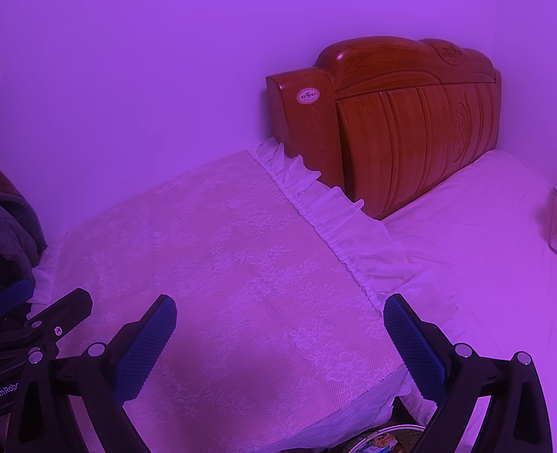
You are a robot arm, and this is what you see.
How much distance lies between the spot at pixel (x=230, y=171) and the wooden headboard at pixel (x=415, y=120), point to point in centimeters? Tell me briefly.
Around 57.4 cm, point to point.
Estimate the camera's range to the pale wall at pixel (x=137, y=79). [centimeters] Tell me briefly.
Estimated at 41.9 cm.
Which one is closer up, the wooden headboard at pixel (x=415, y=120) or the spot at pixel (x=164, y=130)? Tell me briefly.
Going with the spot at pixel (x=164, y=130).
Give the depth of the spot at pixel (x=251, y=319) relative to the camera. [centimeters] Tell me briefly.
Around 32.4 cm.
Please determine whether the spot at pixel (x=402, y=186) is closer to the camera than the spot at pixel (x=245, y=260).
no
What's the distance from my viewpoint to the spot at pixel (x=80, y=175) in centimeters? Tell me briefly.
46.5 cm, roughly.
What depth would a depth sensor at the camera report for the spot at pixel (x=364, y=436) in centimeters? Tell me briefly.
44.5 cm.
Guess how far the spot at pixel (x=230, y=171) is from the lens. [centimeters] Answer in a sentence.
The spot at pixel (x=230, y=171) sits about 57.5 cm away.
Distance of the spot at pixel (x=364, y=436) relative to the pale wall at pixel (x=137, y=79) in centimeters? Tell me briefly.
About 99.6 cm, straight-line.
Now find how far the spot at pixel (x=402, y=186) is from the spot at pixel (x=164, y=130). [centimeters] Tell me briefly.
About 71.6 cm, straight-line.
